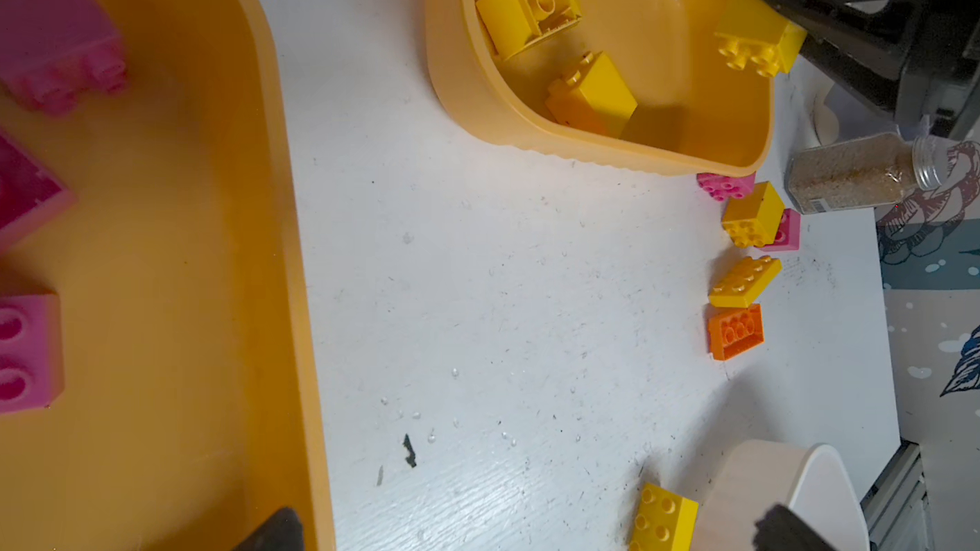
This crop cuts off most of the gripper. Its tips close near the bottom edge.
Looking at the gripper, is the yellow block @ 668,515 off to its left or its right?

right

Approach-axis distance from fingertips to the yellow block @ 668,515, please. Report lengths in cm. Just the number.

14.2

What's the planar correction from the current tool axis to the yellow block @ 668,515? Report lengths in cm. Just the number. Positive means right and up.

(+9.3, -18.9)

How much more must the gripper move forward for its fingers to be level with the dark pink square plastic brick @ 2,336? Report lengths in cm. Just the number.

5.2

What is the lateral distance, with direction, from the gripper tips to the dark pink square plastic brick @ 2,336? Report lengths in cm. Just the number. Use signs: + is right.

-15.1

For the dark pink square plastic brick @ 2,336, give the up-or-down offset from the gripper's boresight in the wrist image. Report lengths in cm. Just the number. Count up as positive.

+0.9

